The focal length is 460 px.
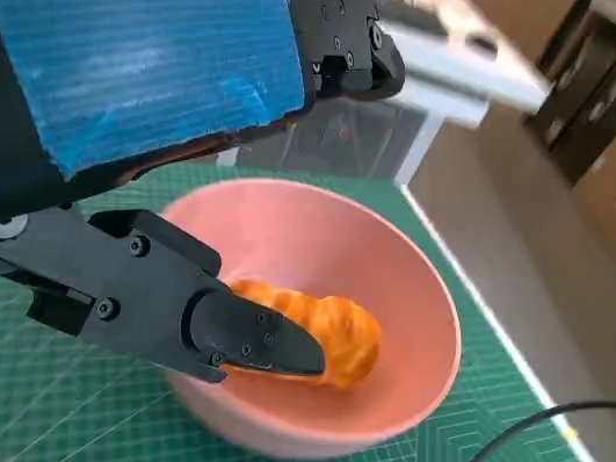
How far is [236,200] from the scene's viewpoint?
1.031 feet

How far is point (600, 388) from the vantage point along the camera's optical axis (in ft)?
4.934

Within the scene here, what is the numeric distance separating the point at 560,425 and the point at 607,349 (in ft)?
5.269

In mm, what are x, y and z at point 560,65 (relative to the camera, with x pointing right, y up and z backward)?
(1585, 1036, -2829)

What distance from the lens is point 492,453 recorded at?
33.0 centimetres

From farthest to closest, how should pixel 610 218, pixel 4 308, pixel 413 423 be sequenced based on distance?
pixel 610 218, pixel 4 308, pixel 413 423

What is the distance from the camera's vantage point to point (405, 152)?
139.1 cm

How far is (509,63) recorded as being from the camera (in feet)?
3.619

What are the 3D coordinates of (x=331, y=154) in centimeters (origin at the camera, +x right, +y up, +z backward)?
(7.7, 25.1, -151.3)

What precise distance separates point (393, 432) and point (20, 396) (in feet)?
0.707

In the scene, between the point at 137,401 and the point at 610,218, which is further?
the point at 610,218

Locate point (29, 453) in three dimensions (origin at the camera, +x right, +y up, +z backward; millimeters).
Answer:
(-151, -120, -243)

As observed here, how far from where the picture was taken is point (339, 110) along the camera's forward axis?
4.637ft

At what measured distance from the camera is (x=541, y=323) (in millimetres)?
1672

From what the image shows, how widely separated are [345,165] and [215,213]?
1242mm

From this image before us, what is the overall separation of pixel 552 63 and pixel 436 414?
3193mm

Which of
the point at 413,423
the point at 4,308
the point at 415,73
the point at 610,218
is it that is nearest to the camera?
the point at 413,423

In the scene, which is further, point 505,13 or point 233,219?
point 505,13

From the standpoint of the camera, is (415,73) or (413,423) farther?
(415,73)

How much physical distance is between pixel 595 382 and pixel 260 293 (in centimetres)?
166.2

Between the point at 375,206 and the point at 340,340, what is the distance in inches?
11.41

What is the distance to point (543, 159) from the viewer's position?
113.51 inches

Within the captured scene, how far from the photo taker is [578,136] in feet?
8.447
